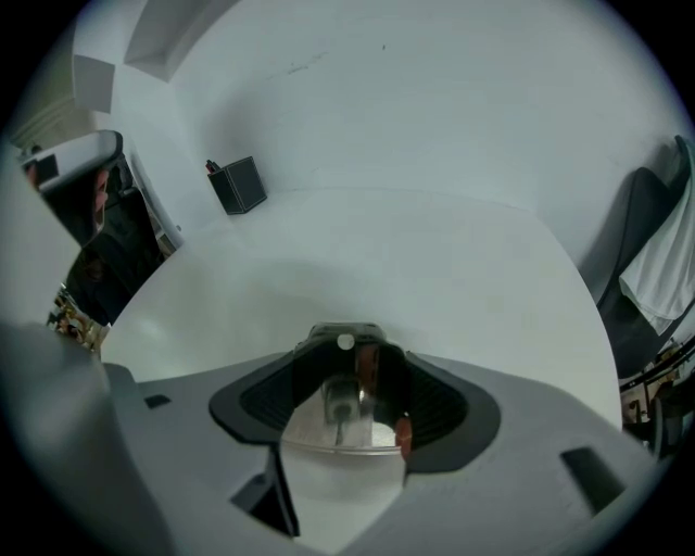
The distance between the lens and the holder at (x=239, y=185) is 12.5 inches.
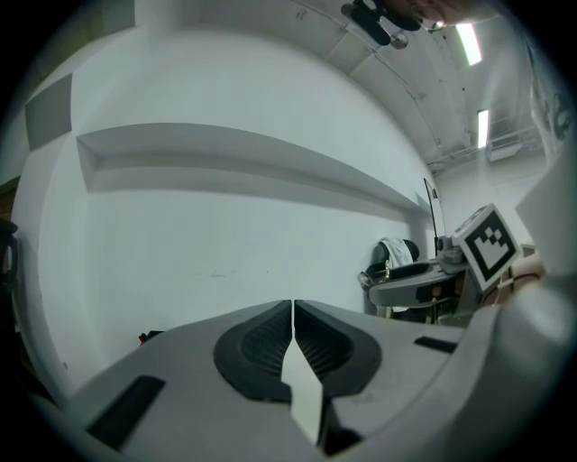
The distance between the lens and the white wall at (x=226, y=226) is 17.7 inches.
